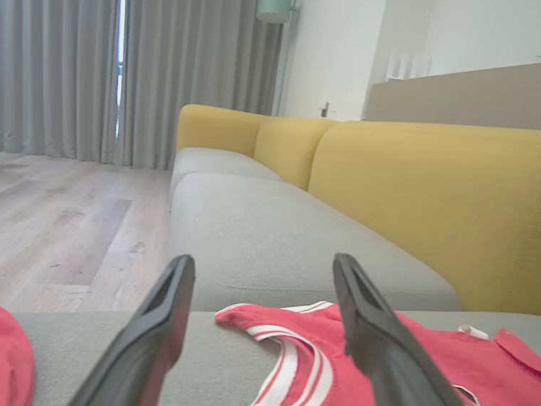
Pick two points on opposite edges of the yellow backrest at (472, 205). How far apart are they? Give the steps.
True size ≈ 40.1 cm
Endpoints: (459, 296), (484, 128)
Apparent size = sqrt((484 - 459)^2 + (296 - 128)^2) = 170 px
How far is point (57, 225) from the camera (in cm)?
160.6
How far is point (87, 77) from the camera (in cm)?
311.5
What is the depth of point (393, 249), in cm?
84.6
